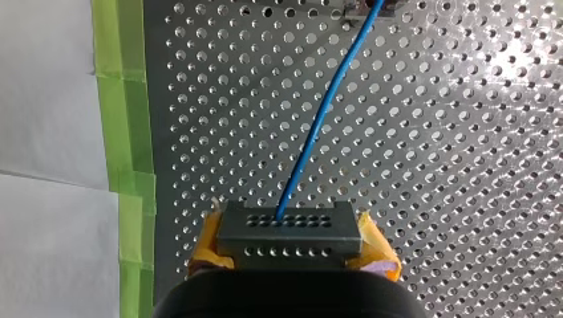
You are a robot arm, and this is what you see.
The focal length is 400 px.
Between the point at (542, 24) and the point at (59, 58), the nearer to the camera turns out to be the point at (542, 24).
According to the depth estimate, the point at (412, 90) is 14.1 inches from the camera.
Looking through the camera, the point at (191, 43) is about 14.5 inches away.
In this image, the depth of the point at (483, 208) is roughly 15.1 inches.
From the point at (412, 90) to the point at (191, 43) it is 8.1 inches.
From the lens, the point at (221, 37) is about 14.3 inches away.
